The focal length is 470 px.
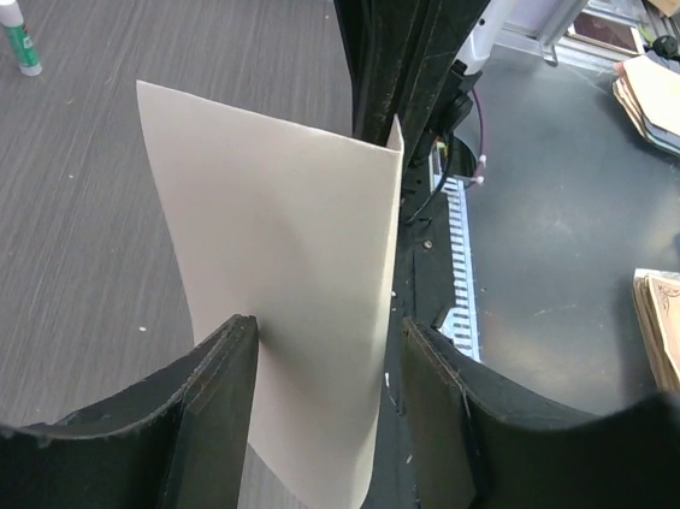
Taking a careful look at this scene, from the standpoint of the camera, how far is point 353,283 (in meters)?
0.117

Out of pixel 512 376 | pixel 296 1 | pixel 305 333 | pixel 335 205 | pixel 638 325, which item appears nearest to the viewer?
pixel 335 205

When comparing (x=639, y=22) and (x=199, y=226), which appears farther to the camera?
(x=639, y=22)

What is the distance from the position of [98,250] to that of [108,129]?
5.62 inches

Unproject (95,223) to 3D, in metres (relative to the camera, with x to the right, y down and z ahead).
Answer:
(-0.227, -0.029, 0.437)

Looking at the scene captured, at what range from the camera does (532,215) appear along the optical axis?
0.576 meters

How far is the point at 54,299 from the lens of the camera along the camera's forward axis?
39.6cm

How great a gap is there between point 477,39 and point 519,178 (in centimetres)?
23.7

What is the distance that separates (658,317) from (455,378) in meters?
0.529

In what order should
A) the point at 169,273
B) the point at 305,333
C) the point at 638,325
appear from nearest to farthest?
the point at 305,333 < the point at 169,273 < the point at 638,325

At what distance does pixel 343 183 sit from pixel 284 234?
2.6cm

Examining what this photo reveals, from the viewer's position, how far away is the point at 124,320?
403mm

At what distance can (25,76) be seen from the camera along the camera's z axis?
495mm

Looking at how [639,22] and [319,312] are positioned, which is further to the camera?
[639,22]

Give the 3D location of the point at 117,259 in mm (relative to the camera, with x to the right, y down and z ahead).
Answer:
(-202, 4, 426)

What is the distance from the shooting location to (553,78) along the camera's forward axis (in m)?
0.720

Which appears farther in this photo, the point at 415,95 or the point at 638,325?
the point at 638,325

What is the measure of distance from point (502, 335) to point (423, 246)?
124mm

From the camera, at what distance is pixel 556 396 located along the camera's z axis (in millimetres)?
468

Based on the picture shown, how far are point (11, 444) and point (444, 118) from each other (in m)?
0.468

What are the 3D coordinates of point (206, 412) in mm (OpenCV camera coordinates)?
(-25, 30, 88)

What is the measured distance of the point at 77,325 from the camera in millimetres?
391

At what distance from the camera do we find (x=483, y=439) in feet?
0.222
